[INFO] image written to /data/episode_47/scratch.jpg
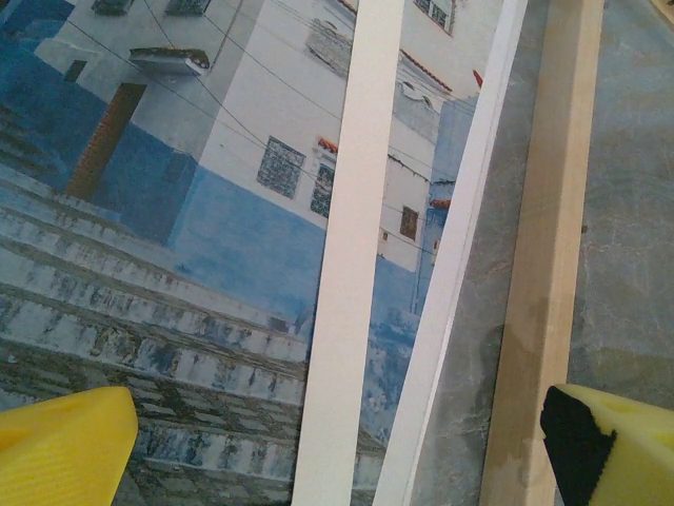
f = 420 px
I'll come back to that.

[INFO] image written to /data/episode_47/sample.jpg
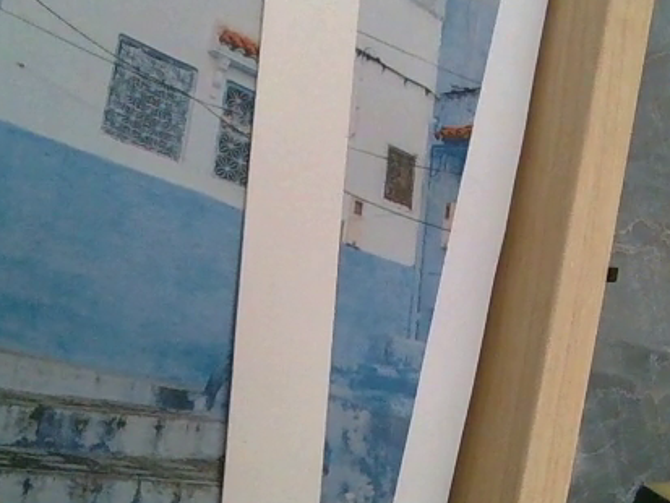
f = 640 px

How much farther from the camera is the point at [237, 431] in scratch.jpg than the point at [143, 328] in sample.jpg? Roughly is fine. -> 2 cm
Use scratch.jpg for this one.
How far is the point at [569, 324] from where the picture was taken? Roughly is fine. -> 20 cm
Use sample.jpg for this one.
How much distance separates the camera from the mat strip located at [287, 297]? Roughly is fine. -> 14 cm
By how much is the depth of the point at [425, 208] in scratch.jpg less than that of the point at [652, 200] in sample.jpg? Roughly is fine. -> 3 cm
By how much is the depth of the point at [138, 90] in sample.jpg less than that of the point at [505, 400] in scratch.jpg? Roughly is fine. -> 8 cm
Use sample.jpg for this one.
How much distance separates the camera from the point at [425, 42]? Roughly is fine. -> 17 cm
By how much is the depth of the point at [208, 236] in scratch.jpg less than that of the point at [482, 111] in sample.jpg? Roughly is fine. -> 3 cm
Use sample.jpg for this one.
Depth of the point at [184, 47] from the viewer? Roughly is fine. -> 13 cm
